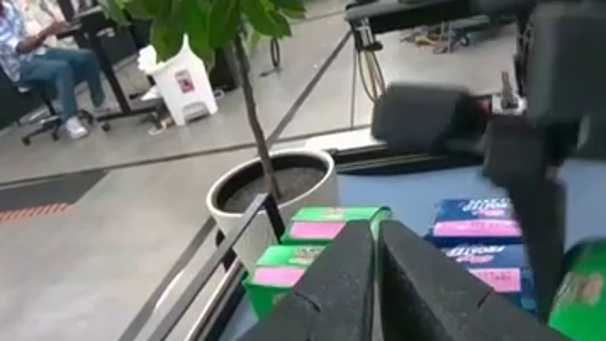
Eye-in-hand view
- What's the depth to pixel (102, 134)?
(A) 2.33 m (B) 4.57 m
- B
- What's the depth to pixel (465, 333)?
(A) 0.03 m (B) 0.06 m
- B
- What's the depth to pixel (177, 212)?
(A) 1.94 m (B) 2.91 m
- B
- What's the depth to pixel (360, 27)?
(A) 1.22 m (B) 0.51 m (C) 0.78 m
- A
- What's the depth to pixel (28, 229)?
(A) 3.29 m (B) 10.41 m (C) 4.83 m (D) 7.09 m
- A
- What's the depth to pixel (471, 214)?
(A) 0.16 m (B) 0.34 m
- B
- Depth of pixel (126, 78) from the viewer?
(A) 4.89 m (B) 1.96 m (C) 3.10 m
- A
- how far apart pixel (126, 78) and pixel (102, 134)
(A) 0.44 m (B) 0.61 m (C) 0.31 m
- B
